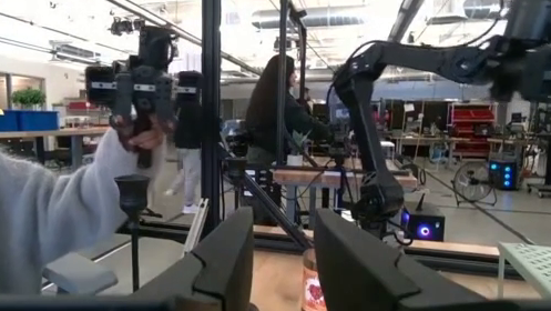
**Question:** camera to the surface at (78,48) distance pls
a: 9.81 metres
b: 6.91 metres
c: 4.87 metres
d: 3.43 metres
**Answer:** c

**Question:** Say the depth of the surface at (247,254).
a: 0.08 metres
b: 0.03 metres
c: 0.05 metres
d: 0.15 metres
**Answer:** a

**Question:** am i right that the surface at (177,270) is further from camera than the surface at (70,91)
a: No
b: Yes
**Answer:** a

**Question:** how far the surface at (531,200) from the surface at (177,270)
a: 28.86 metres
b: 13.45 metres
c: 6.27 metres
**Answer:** c

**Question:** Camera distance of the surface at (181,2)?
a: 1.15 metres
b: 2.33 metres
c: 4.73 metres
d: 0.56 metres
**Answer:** c

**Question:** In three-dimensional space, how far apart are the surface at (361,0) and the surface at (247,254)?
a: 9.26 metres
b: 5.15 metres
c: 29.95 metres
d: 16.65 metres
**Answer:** b

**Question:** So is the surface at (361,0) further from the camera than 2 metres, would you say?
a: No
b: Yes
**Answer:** b

